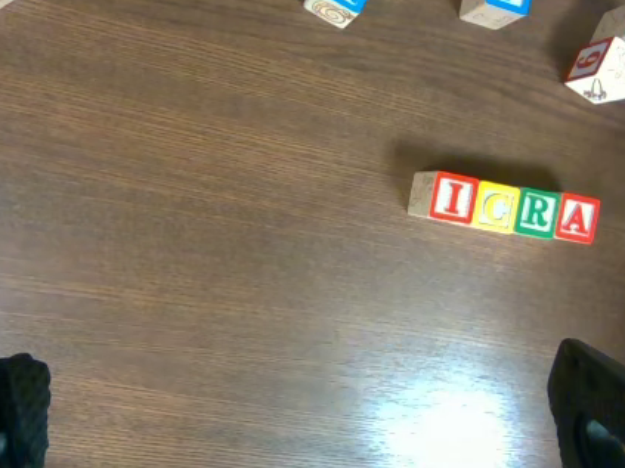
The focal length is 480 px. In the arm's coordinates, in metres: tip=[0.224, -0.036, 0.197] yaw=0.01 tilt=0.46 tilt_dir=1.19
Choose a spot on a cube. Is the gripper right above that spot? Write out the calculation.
Cube: at (610, 62)
Spot straight below the gripper: (219, 251)
Offset right in the image: about 0.253 m
Offset up in the image: about 0.124 m
Image right, in the arm's axes = (cos(yaw), sin(yaw)) = (cos(0.01), sin(0.01)) = (1.000, 0.010)
Image up, in the arm's axes = (-sin(yaw), cos(yaw)) = (-0.010, 1.000)
Move = offset right * image right + offset up * image up = 0.253 * (1.000, 0.010) + 0.124 * (-0.010, 1.000) = (0.252, 0.127) m
New position = tip + move = (0.224, -0.036) + (0.252, 0.127) = (0.476, 0.091) m
Length of the move = sqrt(0.252^2 + 0.127^2) = 0.282 m
Lined up (within 0.02 m)? 0.282 >= 0.02, so no
